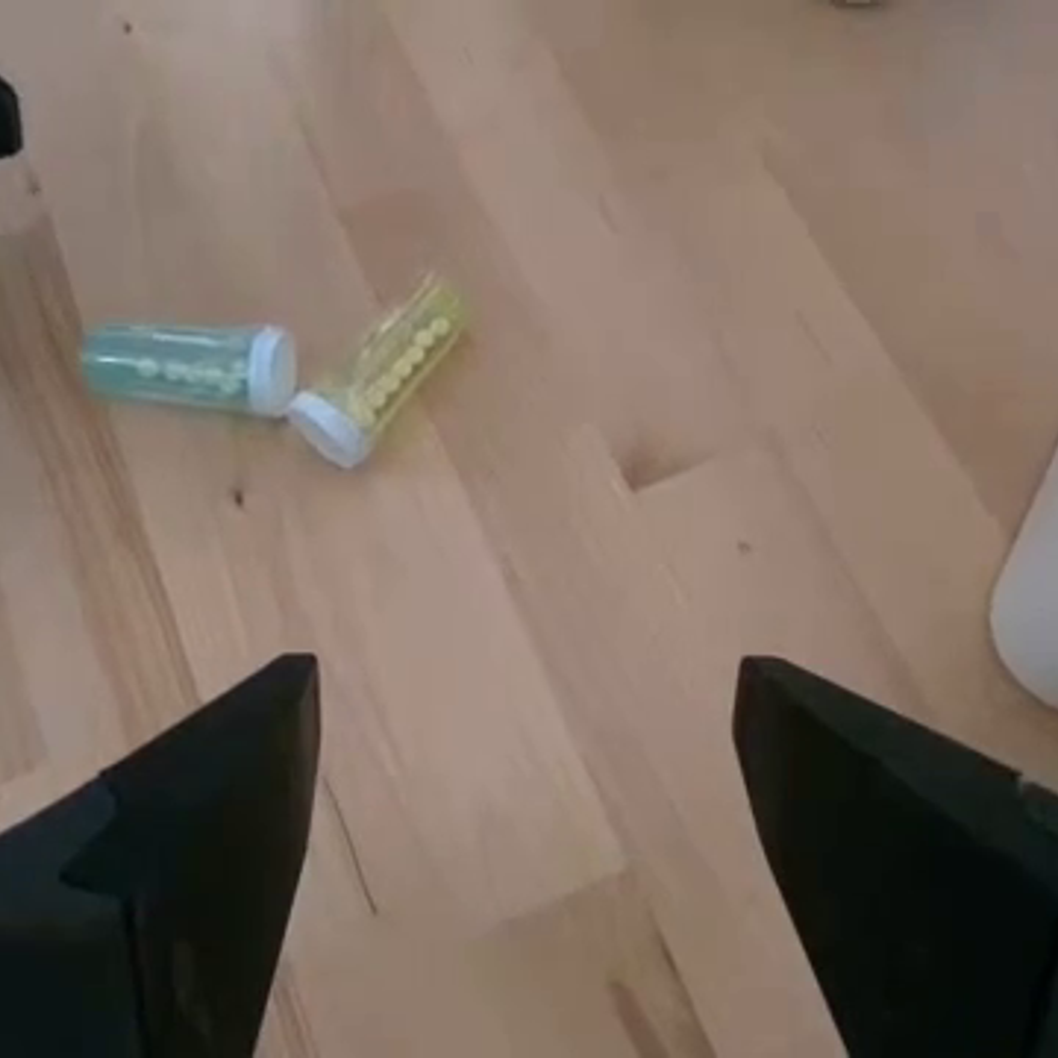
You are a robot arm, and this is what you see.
Need the pale teal bottle at (218, 368)'s length. (in mm)
Answer:
Roughly 67 mm
What's the minimum gripper opening that fits around the pale teal bottle at (218, 368)? (in mm)
Answer:
Roughly 23 mm
Let me know the depth of the pale teal bottle at (218, 368). (in mm)
Answer:
Roughly 287 mm
